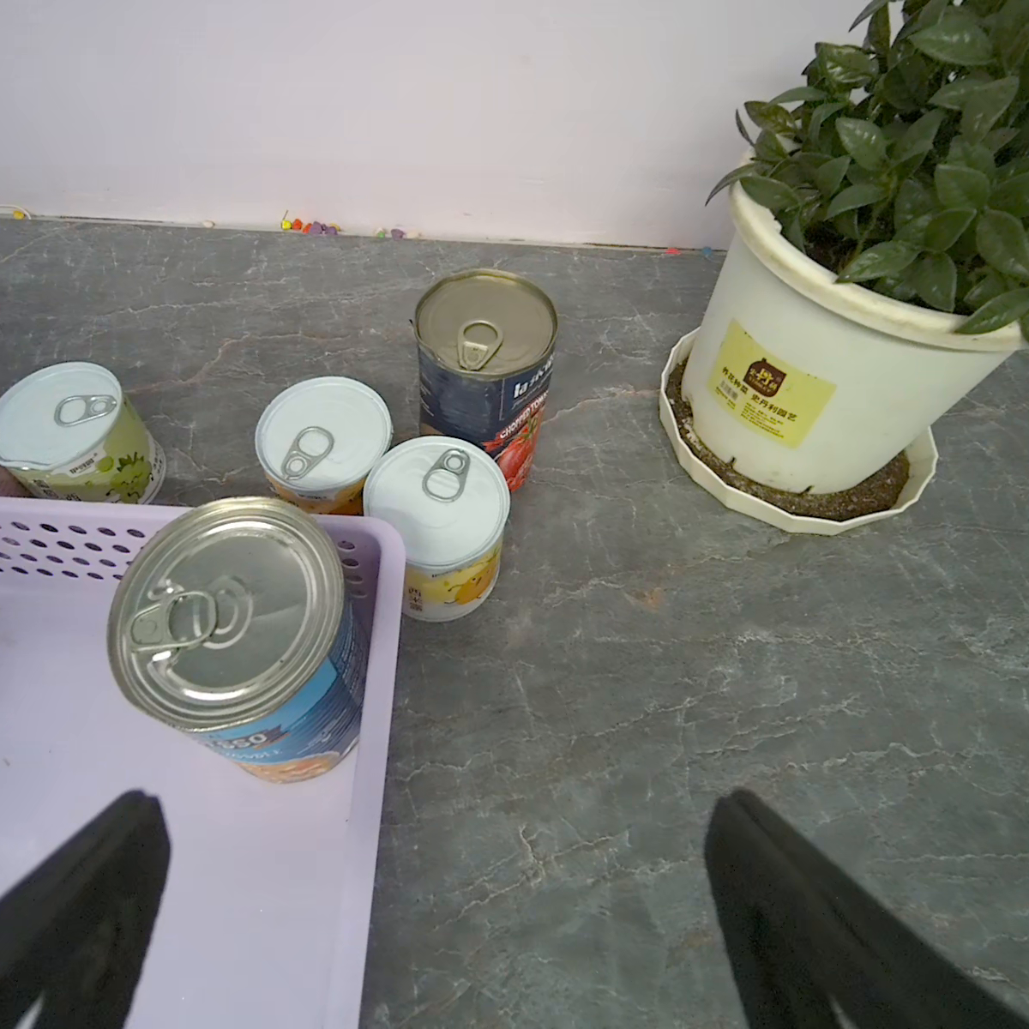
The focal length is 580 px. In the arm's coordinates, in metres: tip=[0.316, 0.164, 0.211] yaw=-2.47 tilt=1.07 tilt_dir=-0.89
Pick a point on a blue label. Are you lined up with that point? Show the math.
Blue label: pixel (291, 744)
Going straight down, the gripper lands at: (444, 892)
Error right in the image ~ -0.059 m
Error up in the image ~ 0.042 m
Image right, in the arm's axes = (cos(yaw), sin(yaw)) = (cos(-2.47), sin(-2.47)) = (-0.783, -0.622)
Image up, in the arm's axes = (-sin(yaw), cos(yaw)) = (0.622, -0.783)
Move = error right * image right + error up * image up = -0.059 * (-0.783, -0.622) + 0.042 * (0.622, -0.783) = (0.072, 0.004) m
Target = tip + move = (0.316, 0.164) + (0.072, 0.004) = (0.388, 0.168) m
Length of the move = sqrt(0.072**2 + 0.004**2) = 0.072 m
Lined up (within 0.02 m)? 0.072 >= 0.02, so no
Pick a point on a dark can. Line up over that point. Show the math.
Dark can: pixel (486, 319)
Going straight down, the gripper lands at: (444, 892)
Error right in the image ~ 0.024 m
Error up in the image ~ 0.229 m
Image right, in the arm's axes = (cos(yaw), sin(yaw)) = (cos(-2.47), sin(-2.47)) = (-0.783, -0.622)
Image up, in the arm's axes = (-sin(yaw), cos(yaw)) = (0.622, -0.783)
Move = error right * image right + error up * image up = 0.024 * (-0.783, -0.622) + 0.229 * (0.622, -0.783) = (0.124, -0.194) m
Target = tip + move = (0.316, 0.164) + (0.124, -0.194) = (0.440, -0.030) m
Length of the move = sqrt(0.124**2 + (-0.194)**2) = 0.230 m
Already lined up (within 0.02 m)? 0.230 >= 0.02, so no
